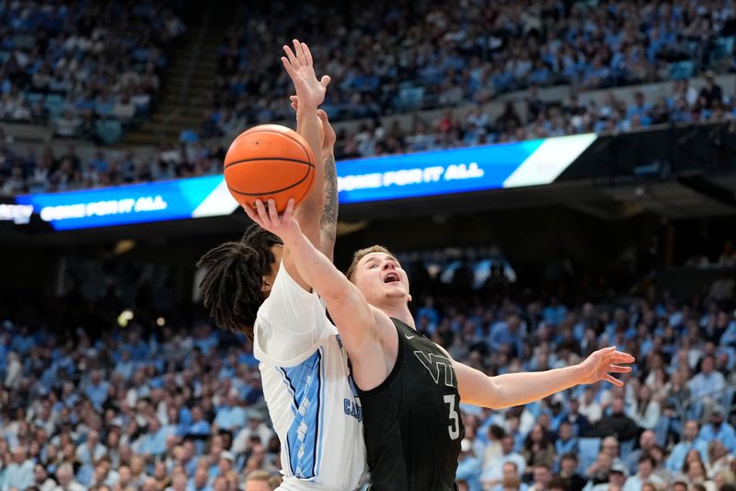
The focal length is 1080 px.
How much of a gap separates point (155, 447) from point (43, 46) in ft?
47.0

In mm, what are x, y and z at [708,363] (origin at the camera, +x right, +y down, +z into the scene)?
(4105, 1418, 13062)

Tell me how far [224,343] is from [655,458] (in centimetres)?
1030

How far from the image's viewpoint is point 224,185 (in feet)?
61.7

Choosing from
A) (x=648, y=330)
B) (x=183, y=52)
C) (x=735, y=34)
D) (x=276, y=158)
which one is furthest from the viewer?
(x=183, y=52)

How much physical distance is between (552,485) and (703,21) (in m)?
11.8

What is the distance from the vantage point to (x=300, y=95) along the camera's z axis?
13.4 ft

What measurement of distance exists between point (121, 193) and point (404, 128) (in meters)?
5.63

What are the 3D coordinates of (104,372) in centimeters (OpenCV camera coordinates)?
(-501, 241, 2062)

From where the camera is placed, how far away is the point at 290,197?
12.0ft

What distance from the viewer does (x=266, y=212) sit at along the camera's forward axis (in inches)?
143

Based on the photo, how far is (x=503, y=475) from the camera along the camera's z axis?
462 inches

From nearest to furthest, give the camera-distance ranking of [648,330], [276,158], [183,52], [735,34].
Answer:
[276,158], [648,330], [735,34], [183,52]

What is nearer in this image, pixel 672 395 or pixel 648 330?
pixel 672 395

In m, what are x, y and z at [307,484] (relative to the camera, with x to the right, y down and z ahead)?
(-0.22, 0.86, 3.90)

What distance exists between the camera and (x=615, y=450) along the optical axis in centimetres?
1157

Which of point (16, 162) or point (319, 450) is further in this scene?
point (16, 162)

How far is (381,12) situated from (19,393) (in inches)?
509

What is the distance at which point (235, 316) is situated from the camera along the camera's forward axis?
4148mm

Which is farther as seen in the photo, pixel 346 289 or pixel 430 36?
pixel 430 36

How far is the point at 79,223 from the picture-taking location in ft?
69.1

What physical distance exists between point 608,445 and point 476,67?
12035mm

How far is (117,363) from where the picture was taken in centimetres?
2106
